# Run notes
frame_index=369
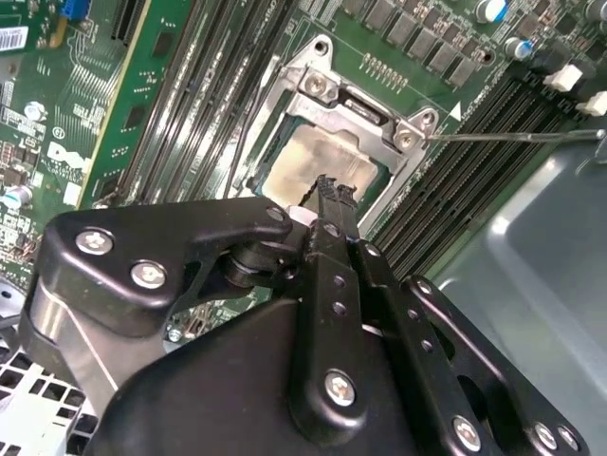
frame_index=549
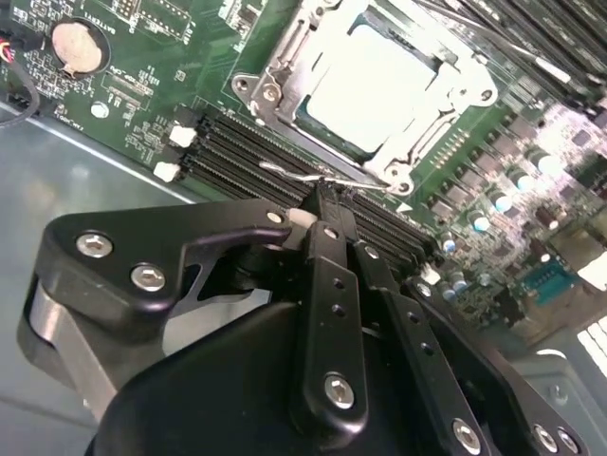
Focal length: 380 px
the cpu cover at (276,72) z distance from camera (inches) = 6.3
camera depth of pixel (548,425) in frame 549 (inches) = 3.2
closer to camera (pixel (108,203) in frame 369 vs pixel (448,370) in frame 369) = pixel (448,370) in frame 369
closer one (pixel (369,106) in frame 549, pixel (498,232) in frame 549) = pixel (369,106) in frame 549
